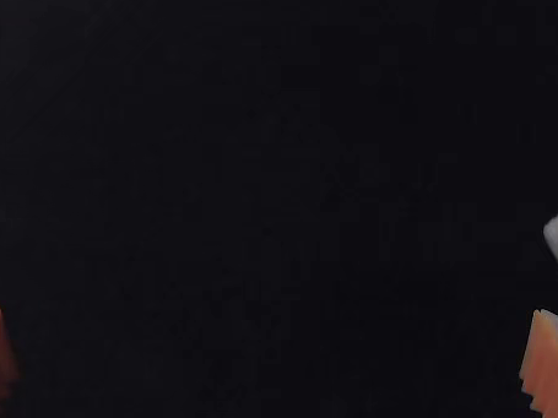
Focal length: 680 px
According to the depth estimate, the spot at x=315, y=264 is 219 millimeters from the camera.
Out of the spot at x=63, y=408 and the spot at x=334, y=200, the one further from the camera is the spot at x=334, y=200.
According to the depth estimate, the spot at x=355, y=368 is 202 millimeters from the camera.
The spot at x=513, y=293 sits 213 millimeters from the camera.
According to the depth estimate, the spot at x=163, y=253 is 221 millimeters from the camera.
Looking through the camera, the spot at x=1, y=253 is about 220 millimeters away.
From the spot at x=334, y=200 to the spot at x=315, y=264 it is 24 millimeters.
